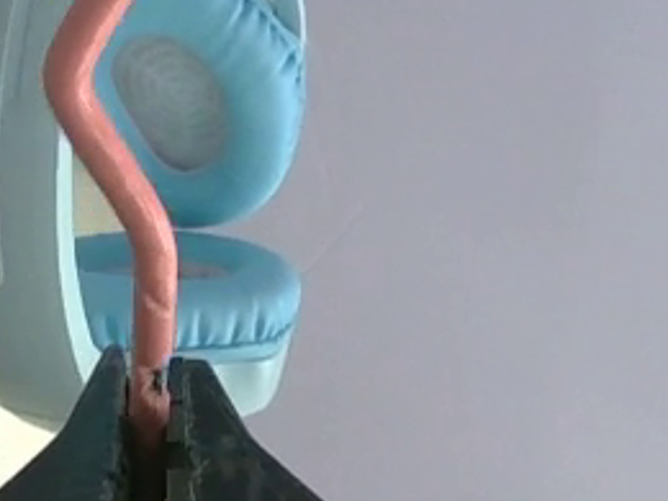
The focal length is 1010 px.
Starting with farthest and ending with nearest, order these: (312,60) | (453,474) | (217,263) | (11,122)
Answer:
(453,474) > (312,60) > (217,263) > (11,122)

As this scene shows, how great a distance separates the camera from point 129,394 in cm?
12.7

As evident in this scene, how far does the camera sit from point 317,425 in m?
0.624

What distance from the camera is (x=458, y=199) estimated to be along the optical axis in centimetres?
60.3

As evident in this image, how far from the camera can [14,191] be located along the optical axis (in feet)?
0.690

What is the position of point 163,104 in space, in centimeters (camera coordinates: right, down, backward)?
(-6.3, -5.4, -36.5)

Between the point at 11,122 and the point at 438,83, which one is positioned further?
the point at 438,83

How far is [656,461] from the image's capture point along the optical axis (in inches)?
24.86

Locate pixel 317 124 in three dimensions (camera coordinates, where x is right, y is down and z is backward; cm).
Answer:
(-1.1, -7.3, -59.5)

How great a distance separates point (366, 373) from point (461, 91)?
0.576 feet

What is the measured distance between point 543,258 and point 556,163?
0.181ft

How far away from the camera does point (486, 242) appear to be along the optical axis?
1.994 feet

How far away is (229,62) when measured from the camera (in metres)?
0.334

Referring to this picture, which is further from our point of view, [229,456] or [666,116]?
[666,116]

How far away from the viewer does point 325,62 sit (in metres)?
0.589

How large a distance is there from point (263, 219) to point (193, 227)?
0.703 ft

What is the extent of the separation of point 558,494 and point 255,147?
36.8 cm

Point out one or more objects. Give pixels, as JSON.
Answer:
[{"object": "hanger", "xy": [147, 227]}]
